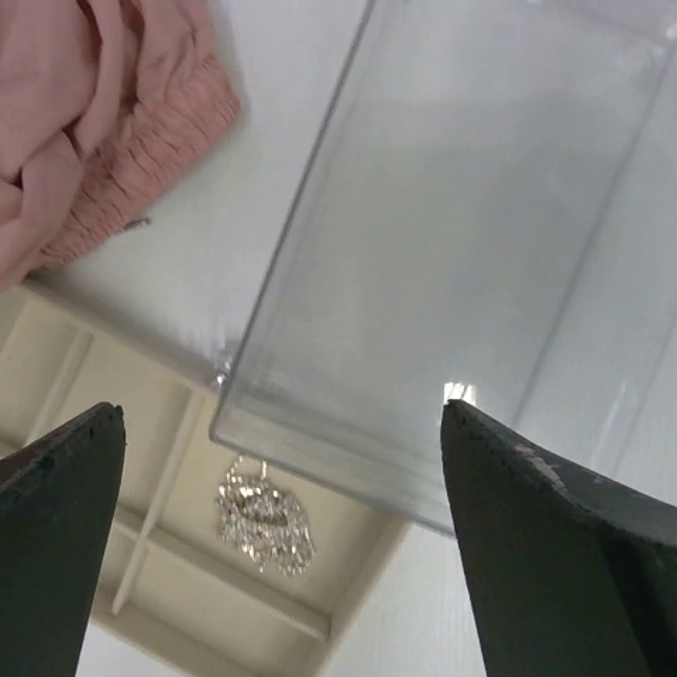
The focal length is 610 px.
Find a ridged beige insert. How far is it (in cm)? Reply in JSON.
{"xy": [230, 621], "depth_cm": 31.7}
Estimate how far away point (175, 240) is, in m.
0.31
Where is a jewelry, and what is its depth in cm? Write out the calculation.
Location: (263, 515)
Edge pixels: (224, 479), (305, 570)
Apparent size = sqrt((305 - 224)^2 + (570 - 479)^2) = 122 px
Physical size ≈ 6.2 cm
Depth = focal length * physical size / apparent size = 610 * 6.2 / 122 = 31.0 cm
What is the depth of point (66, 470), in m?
0.11
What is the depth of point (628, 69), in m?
0.29
